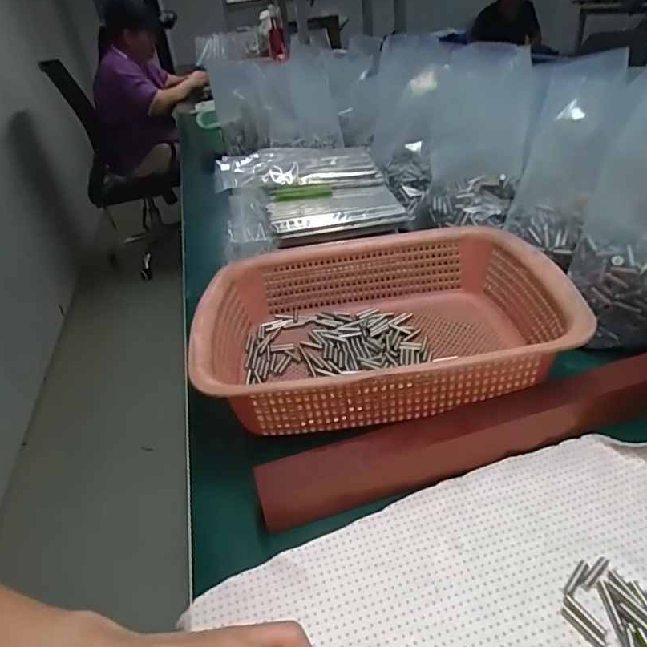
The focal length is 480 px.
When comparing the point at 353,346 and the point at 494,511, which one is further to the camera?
the point at 353,346

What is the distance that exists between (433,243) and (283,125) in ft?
1.389

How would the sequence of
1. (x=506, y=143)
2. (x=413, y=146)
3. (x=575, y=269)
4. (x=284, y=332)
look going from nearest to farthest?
(x=575, y=269)
(x=284, y=332)
(x=506, y=143)
(x=413, y=146)

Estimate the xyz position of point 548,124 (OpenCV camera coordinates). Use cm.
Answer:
(22.7, -20.0, 48.1)

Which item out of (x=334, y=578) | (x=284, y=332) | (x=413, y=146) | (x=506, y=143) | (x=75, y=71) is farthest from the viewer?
(x=75, y=71)

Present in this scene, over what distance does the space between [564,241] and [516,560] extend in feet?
1.041

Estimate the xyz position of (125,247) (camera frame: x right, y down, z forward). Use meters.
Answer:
(-1.047, -0.402, 2.519)

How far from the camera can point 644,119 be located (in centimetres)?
35.4

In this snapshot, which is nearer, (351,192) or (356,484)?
(356,484)

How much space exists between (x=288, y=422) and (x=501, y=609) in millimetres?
177

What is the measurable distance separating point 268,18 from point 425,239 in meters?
1.425

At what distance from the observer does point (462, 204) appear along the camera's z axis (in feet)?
1.822

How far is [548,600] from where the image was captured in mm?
258

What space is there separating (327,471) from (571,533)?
0.154 m

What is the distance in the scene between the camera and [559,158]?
48.6 centimetres

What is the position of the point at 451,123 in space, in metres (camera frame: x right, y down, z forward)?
(0.155, -0.241, 0.577)

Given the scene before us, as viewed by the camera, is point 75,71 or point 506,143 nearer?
point 506,143

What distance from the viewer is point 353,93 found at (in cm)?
78.8

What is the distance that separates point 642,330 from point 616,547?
0.203 m

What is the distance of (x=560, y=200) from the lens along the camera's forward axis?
1.648ft

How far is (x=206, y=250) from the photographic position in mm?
688

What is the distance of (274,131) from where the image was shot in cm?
79.0

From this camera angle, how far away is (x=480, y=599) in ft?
0.866
